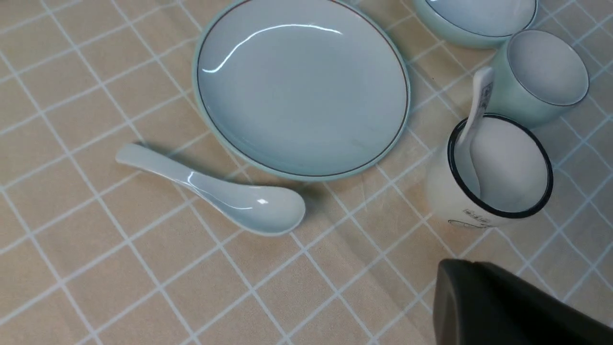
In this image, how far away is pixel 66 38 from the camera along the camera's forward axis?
1.135 feet

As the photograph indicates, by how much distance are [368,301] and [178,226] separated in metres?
0.15

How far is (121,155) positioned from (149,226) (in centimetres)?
5.7

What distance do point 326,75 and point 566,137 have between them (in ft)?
0.78

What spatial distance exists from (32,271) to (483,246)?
327 mm

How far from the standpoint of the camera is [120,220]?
302 mm

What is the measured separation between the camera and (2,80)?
323 millimetres

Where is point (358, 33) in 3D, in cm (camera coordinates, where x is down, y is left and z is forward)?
(-13.0, -4.6, 39.0)

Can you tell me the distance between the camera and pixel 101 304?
0.28 m

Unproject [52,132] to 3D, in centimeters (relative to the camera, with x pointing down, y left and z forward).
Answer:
(-3.3, 18.5, 31.6)

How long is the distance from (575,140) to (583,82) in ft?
0.29

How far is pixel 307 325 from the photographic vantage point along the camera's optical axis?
0.30m

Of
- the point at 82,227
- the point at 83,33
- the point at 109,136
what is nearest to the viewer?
the point at 82,227

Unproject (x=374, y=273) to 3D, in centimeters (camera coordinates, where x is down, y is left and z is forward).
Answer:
(7.2, -5.0, 32.3)

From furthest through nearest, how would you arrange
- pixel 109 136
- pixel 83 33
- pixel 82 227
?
pixel 83 33, pixel 109 136, pixel 82 227

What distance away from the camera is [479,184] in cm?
34.5

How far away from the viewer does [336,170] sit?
333 mm

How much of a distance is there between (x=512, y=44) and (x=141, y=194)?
306 millimetres

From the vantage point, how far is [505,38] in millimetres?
412

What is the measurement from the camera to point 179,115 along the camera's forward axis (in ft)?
1.12

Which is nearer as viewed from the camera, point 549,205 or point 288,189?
point 288,189

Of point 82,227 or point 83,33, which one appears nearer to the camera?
point 82,227

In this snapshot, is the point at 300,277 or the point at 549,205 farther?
the point at 549,205
